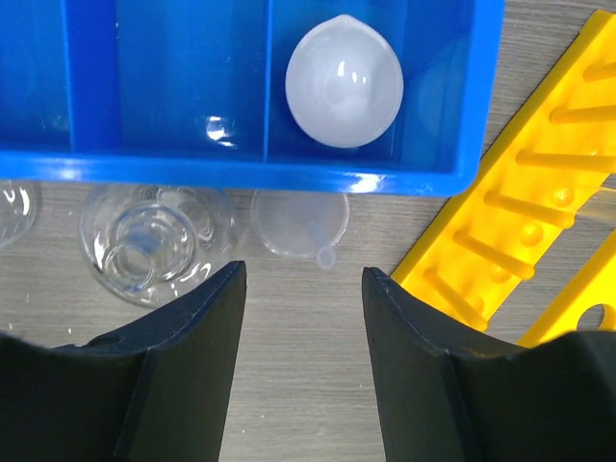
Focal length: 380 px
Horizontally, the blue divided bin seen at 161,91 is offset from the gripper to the left.
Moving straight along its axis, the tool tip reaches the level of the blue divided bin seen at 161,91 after 0.113 m.
